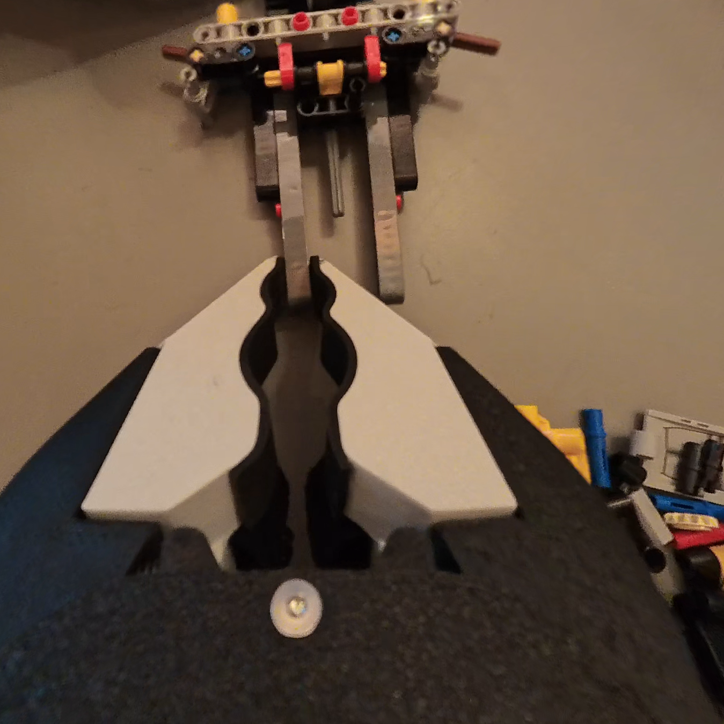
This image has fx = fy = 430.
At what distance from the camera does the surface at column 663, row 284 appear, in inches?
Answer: 6.5 in.
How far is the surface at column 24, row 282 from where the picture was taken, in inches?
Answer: 5.4 in.
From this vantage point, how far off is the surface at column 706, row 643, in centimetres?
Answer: 14.6 cm.
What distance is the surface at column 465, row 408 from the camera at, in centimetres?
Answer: 8.5 cm.
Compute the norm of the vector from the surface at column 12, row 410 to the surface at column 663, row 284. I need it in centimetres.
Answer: 22.9 cm.
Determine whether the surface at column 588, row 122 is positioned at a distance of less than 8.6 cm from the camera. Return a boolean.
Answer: False
